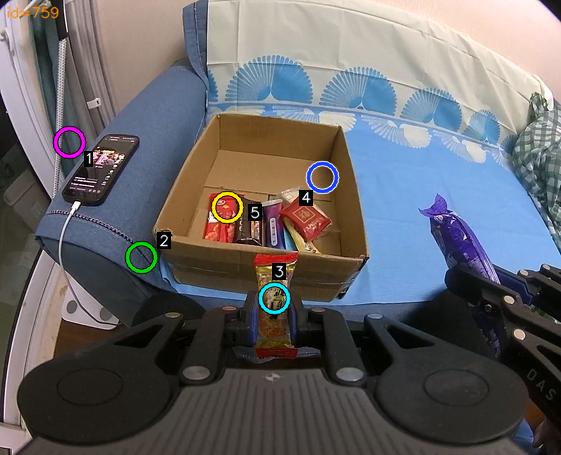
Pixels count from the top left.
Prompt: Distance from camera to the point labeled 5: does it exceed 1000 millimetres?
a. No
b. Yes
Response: a

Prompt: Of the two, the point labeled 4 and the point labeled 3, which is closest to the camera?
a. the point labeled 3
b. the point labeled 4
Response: a

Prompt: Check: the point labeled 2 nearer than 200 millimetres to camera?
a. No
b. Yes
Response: a

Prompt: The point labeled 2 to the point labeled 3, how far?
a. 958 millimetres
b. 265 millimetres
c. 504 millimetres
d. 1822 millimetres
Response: b

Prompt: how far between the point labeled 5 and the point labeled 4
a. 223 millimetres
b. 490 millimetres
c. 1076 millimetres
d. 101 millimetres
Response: a

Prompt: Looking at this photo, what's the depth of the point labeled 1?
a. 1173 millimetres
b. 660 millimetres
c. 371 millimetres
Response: b

